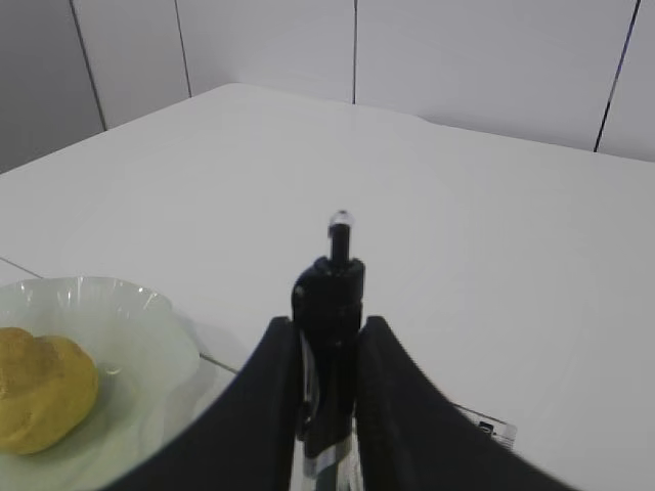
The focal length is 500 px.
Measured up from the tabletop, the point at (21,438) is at 3 cm.
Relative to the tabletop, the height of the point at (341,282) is 23 cm.
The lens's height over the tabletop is 30 cm.
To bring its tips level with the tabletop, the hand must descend 22 cm.
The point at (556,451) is 0 cm above the tabletop.
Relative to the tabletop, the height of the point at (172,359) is 4 cm.
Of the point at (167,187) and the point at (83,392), the point at (167,187) is lower.
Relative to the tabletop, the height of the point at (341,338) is 22 cm.
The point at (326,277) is 24 cm above the tabletop.
